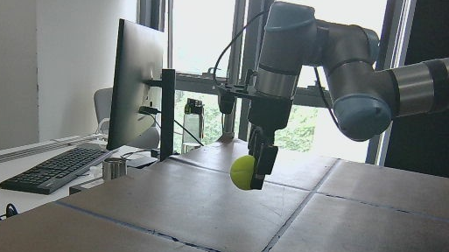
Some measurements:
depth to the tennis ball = 69.4 centimeters
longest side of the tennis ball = 5.6 centimeters
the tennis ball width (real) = 4.0 centimeters
